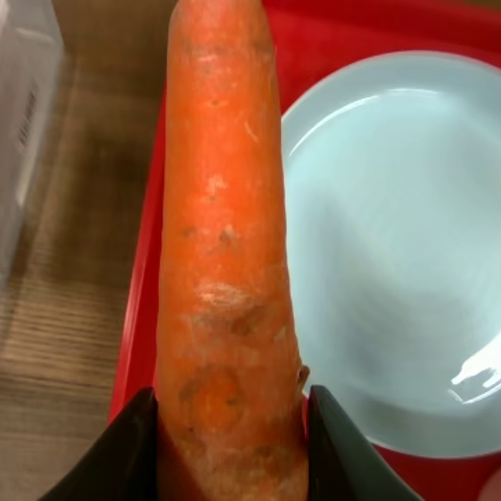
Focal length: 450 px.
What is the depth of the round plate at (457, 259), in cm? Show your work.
Real size ≈ 18.6 cm
Edge pixels: (440, 54), (471, 453)
Size in the image = √((471 - 440)² + (453 - 54)²) = 400 px
Depth = focal length × real size / size in the image = 450 × 18.6 / 400 = 20.9 cm
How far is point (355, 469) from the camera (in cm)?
6.2
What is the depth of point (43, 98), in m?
0.199
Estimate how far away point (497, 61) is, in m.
0.242
